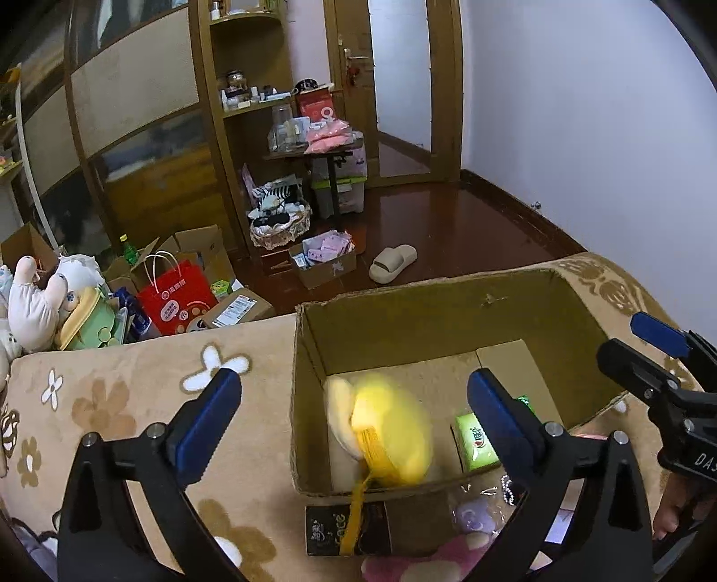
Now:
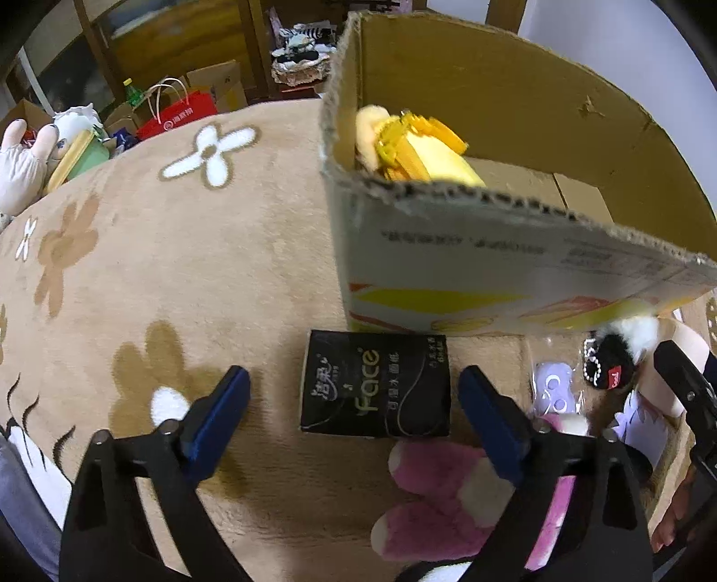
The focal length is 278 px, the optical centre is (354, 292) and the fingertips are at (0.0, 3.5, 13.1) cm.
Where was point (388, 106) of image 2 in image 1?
[343, 368]
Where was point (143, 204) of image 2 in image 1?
[171, 408]
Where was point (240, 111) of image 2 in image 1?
[232, 330]
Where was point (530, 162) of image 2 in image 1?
[453, 351]
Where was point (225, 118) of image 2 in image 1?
[221, 340]
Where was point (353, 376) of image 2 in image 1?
[332, 528]
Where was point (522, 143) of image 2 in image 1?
[441, 344]
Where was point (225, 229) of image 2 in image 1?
[239, 444]
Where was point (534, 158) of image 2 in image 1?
[455, 349]
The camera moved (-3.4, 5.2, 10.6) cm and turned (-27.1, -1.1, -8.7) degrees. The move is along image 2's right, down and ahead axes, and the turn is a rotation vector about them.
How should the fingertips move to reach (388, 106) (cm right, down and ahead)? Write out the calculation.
Same point in image 1: (343, 368)
Lens distortion: too large to triangulate
Depth by eye ≈ 14.8 cm
Right of the camera ≈ 2.1 cm
Down from the camera ≈ -12.0 cm
Offset = (right, down, depth) - fingertips = (2.1, -12.0, 14.8) - (0.0, 3.5, 13.1) = (2.1, -15.5, 1.7) cm
Would closing now pinch that exact spot? no
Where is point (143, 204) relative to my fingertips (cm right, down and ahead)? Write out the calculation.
Same point in image 1: (171, 408)
Lens distortion: too large to triangulate
Depth by eye ≈ 18.1 cm
Right of the camera ≈ -18.6 cm
Down from the camera ≈ -7.7 cm
Offset = (right, down, depth) - fingertips = (-18.6, -7.7, 18.1) - (0.0, 3.5, 13.1) = (-18.6, -11.2, 5.0) cm
Would closing now pinch that exact spot? no
